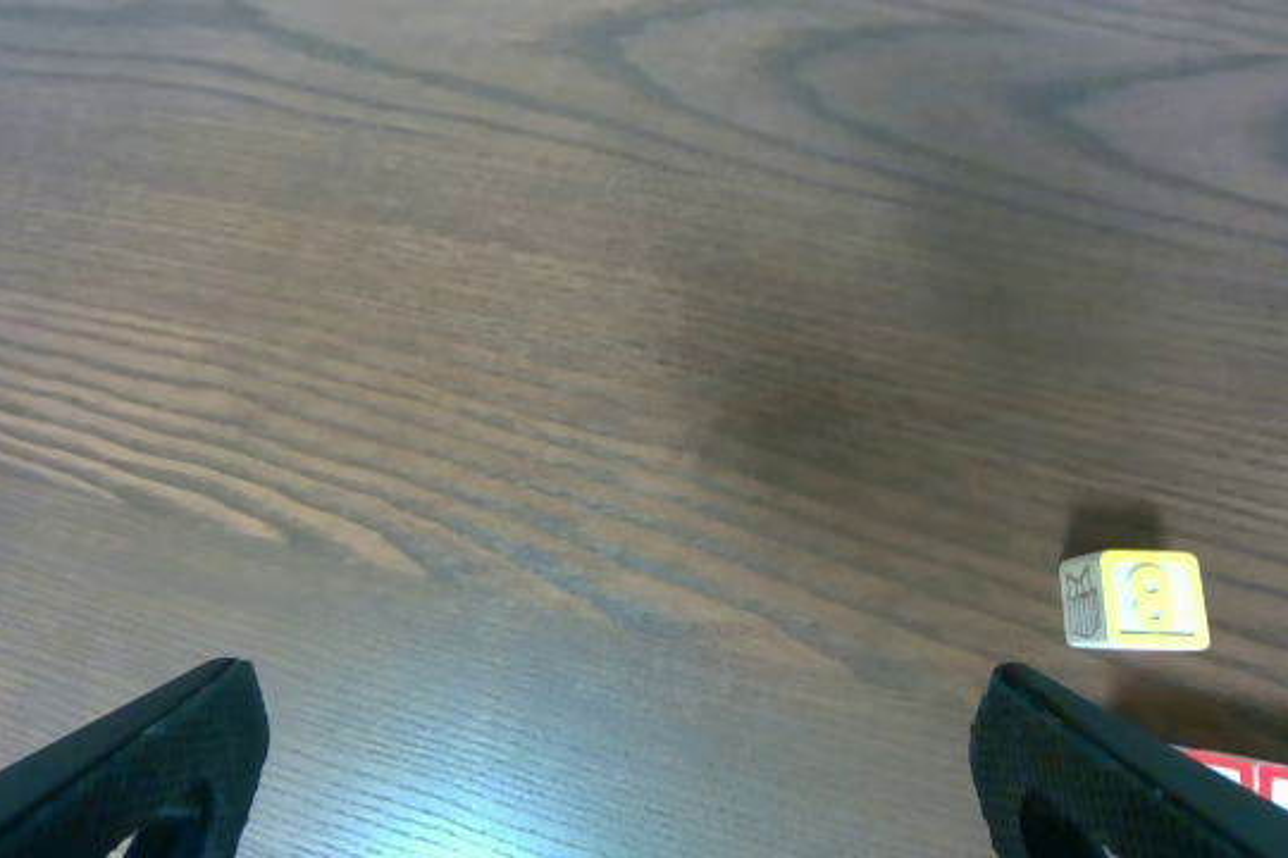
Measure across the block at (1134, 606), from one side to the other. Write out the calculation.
Real size ≈ 3.0 cm
Edges: (1134, 551), (1134, 649)
Size in pixels = 649 − 551 = 98 px
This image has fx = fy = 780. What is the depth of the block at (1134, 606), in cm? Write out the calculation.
Depth = focal length × real size ÷ size in pixels = 780 × 3.0 ÷ 98 = 23.9 cm
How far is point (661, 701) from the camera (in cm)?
27.6
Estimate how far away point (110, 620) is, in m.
0.304
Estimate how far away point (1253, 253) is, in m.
0.299
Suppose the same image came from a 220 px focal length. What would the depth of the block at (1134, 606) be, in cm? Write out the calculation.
Depth = focal length × real size ÷ size in pixels = 220 × 3.0 ÷ 98 = 6.7 cm
